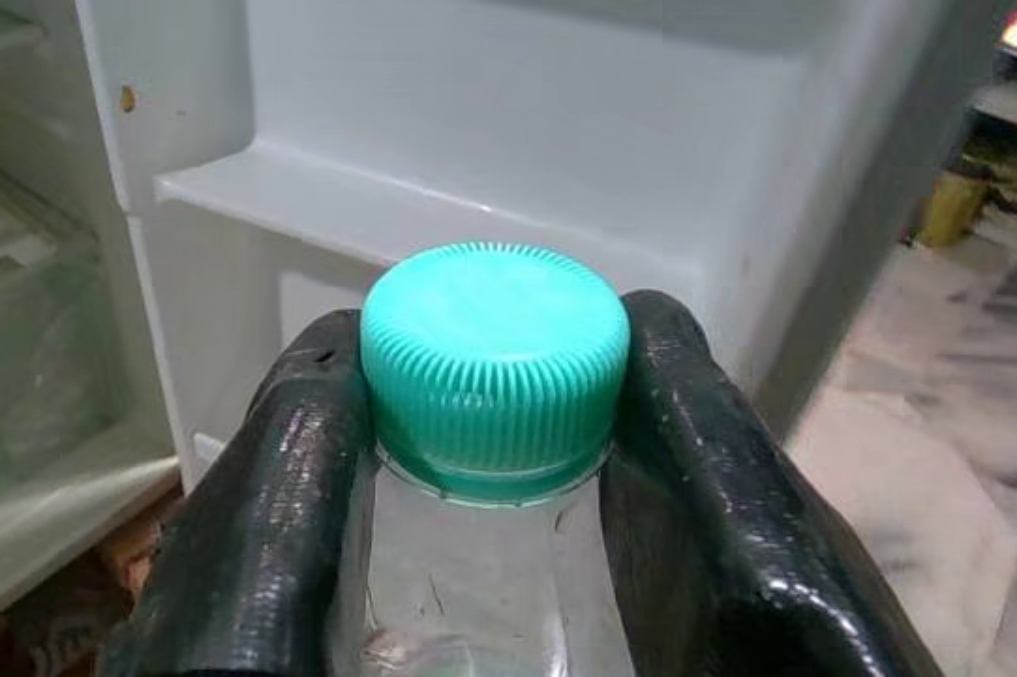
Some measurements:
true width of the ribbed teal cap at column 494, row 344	1.1 inches
